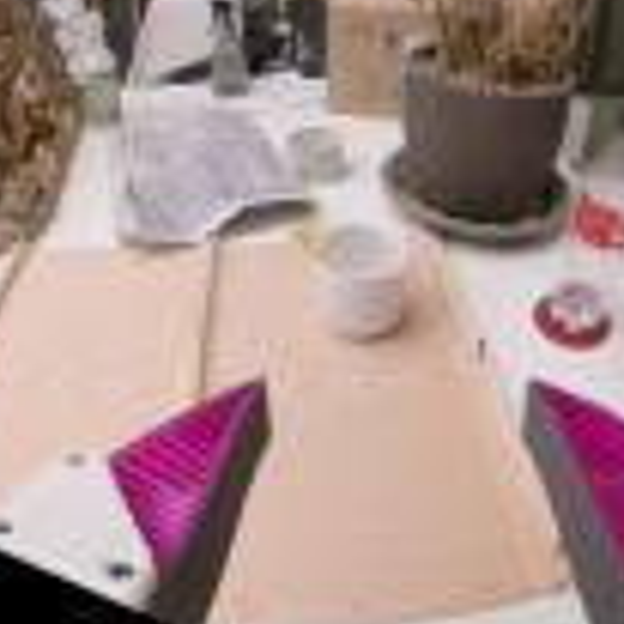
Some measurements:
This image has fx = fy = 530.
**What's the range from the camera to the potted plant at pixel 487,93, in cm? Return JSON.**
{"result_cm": 51.5}

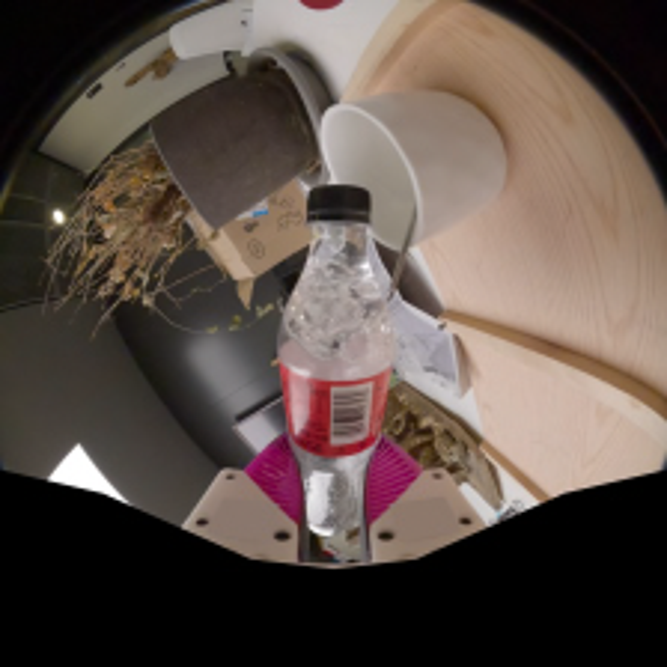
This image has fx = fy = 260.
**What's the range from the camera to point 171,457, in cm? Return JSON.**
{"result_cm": 191.9}

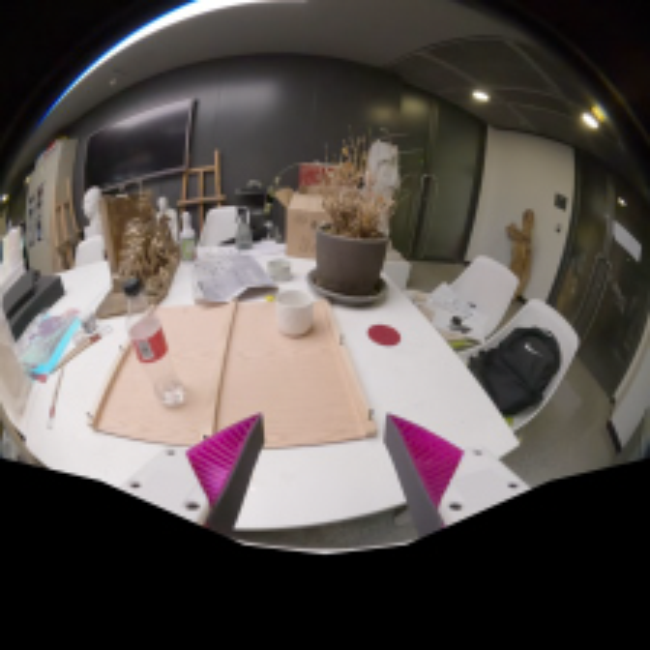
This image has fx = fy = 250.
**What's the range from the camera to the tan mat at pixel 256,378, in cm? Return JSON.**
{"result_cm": 48.7}

